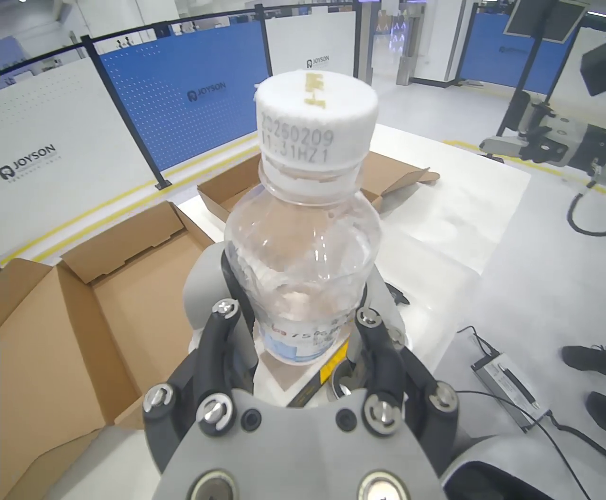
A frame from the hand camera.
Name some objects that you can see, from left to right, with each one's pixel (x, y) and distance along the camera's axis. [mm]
1. blue barrier panel: [187, 96]; 1918 mm
2. white barrier panel: [319, 41]; 2423 mm
3. open cardboard box: [382, 175]; 504 mm
4. blue barrier panel: [492, 56]; 2982 mm
5. grey power adapter: [501, 377]; 827 mm

